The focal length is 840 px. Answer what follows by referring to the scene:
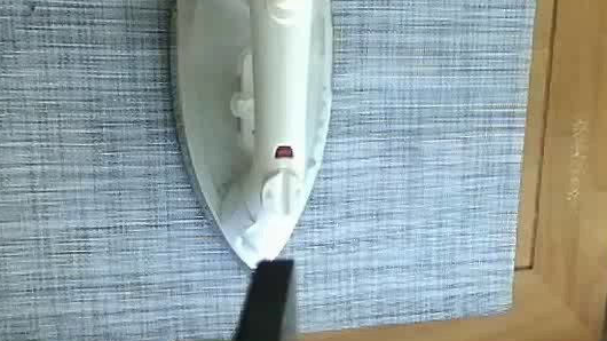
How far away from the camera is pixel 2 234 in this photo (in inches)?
24.26

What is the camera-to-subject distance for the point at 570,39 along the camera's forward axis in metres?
0.673

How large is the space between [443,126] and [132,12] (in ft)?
0.827

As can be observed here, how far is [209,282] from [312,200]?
0.333 feet

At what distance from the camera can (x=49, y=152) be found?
610 millimetres

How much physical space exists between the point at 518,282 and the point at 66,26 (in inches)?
16.37

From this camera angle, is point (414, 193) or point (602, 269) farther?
point (602, 269)

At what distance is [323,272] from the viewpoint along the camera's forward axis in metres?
0.673

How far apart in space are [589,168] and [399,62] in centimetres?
19.6

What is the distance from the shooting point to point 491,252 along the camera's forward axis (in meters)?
0.701

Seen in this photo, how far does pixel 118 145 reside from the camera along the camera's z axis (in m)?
0.618

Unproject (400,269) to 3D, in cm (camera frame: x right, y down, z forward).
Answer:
(8.0, 8.2, 68.7)

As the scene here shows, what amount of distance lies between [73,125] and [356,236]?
230 millimetres

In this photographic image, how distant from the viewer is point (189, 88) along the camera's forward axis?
1.934 ft

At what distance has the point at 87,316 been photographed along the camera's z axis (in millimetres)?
642

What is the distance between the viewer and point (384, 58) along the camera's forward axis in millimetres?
644

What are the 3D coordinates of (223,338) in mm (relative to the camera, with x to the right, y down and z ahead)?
(-62, 133, 668)

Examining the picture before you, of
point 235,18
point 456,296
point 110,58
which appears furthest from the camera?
point 456,296

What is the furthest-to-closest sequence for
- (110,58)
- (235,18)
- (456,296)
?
1. (456,296)
2. (110,58)
3. (235,18)

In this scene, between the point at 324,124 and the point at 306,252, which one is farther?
the point at 306,252

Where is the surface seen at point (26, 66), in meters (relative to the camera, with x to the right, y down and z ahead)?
(-0.188, -0.071, 0.594)

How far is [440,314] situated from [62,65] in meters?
0.359

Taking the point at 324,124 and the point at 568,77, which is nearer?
the point at 324,124
